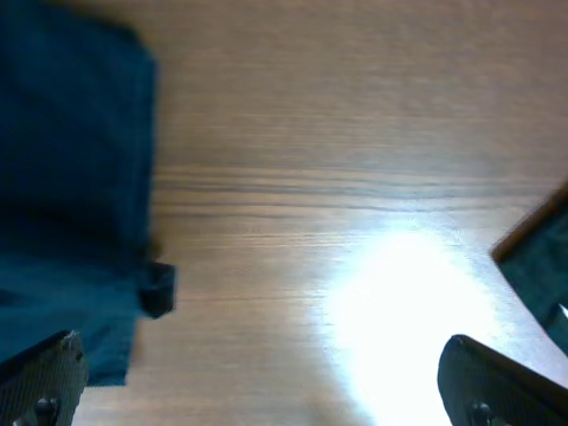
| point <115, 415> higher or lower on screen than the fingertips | lower |
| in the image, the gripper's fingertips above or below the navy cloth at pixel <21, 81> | below |
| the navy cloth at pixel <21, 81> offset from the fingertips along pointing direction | 18 centimeters |
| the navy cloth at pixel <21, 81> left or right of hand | left |
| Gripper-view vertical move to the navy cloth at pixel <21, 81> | up |
